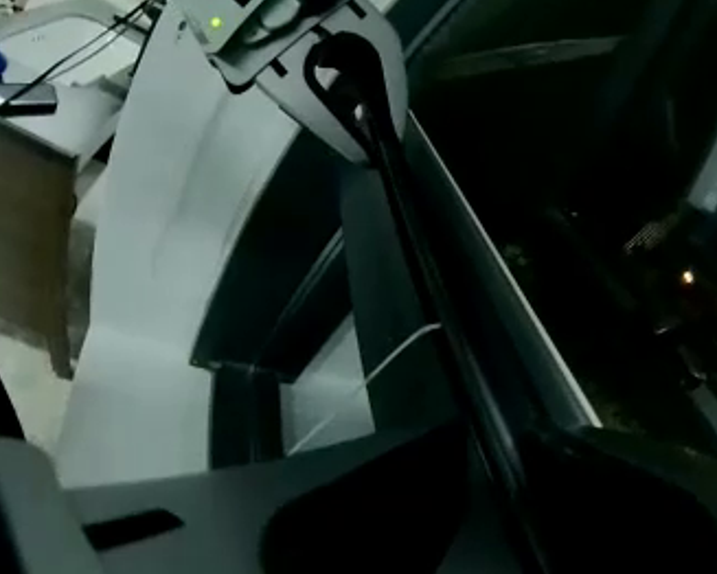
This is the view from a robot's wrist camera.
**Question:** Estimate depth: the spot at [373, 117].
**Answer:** Its depth is about 24.0cm.

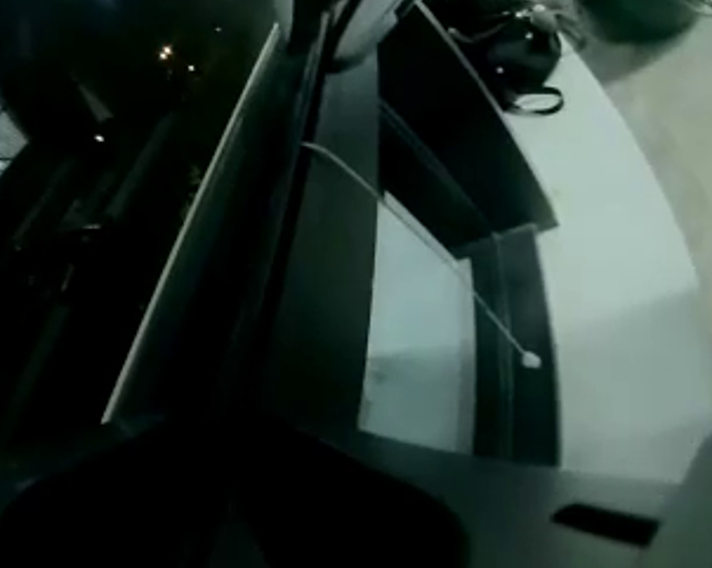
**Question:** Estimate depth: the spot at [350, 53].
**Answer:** Its depth is about 18.5cm.

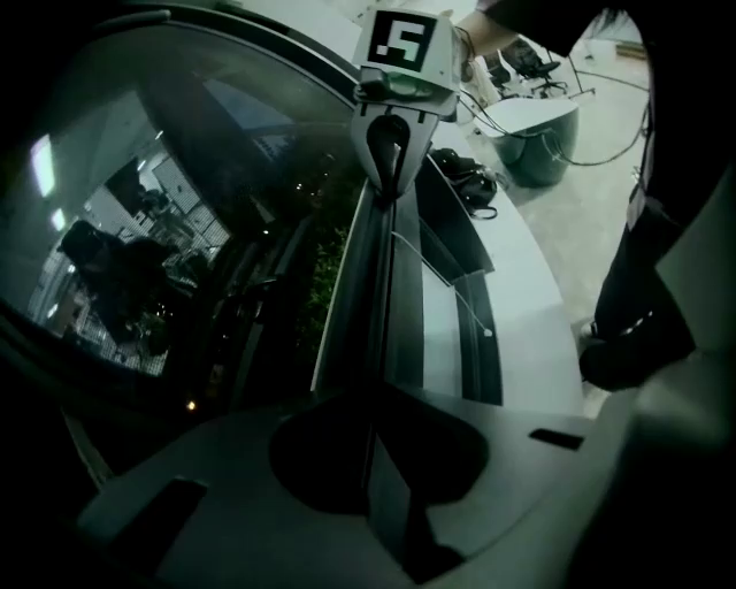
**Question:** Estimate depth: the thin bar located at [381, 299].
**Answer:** Its depth is about 13.4cm.

